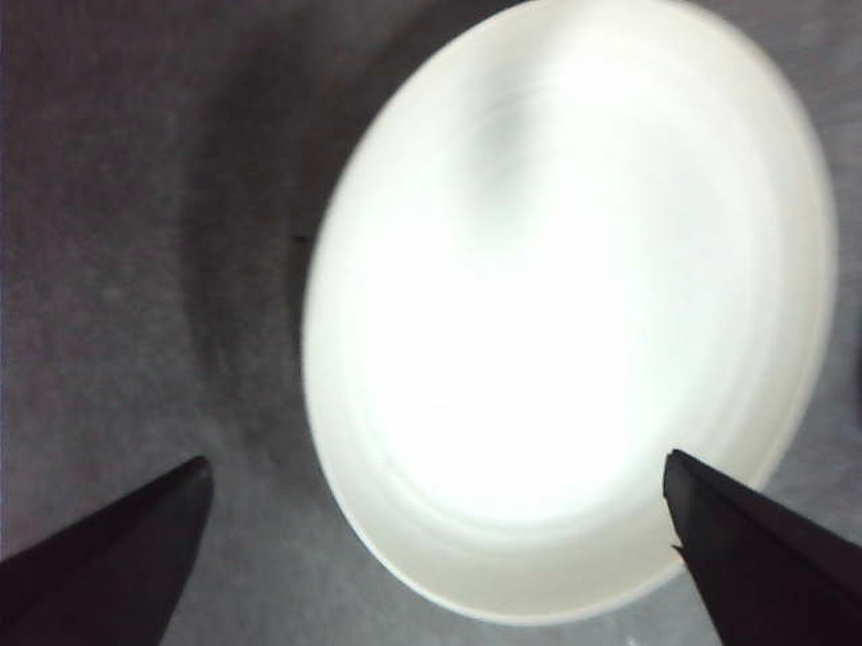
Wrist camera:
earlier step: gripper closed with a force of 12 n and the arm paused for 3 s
Given the gripper's current pointing direction, how far ahead of the fingertips is the white plate seen at x=566, y=308? Roughly is fine.
Answer: 0.10 m
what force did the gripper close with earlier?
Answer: it closed with a force of 12 n.
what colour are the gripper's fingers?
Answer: they're black.
Could you work out how far sideways the hand has to go to line up with the white plate seen at x=566, y=308? Roughly is fine.
Answer: right by 0.04 m
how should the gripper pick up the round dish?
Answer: pinch it gently by the rim and keep it level as you lift.
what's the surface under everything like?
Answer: it's a dark greyish surface that looks a bit mottled.
